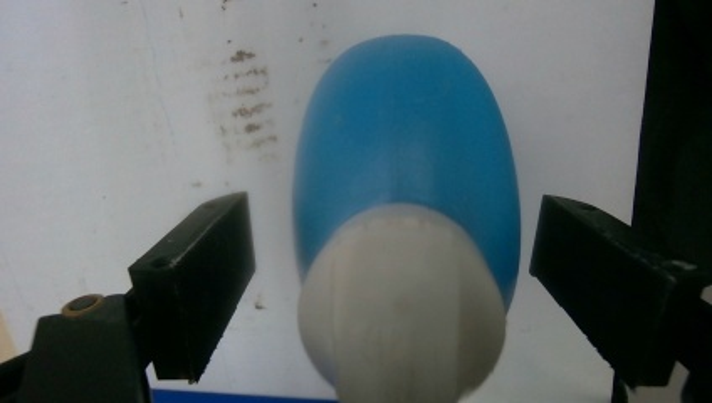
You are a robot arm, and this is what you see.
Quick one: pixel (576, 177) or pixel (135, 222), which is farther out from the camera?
pixel (135, 222)
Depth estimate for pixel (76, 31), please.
24.3 cm
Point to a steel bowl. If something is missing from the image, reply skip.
skip
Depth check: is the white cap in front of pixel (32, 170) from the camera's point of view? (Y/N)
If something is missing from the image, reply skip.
Y
